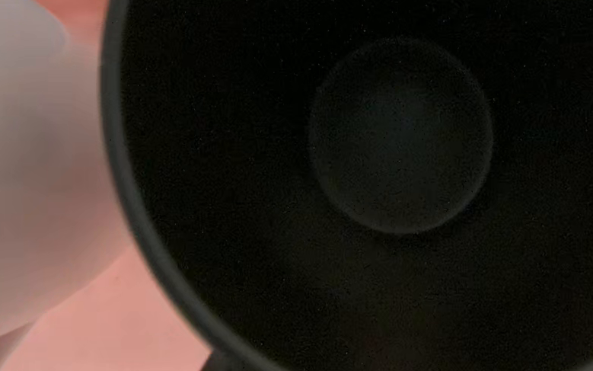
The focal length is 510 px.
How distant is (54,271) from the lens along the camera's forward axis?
115mm

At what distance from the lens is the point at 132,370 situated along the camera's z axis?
0.18 meters

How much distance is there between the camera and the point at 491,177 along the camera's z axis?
5.77 inches

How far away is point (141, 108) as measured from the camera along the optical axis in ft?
0.25

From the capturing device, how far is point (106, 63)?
73 mm

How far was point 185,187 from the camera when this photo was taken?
8.4 centimetres

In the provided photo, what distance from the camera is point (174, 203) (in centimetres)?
8.0

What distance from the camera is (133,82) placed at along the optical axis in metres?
0.08
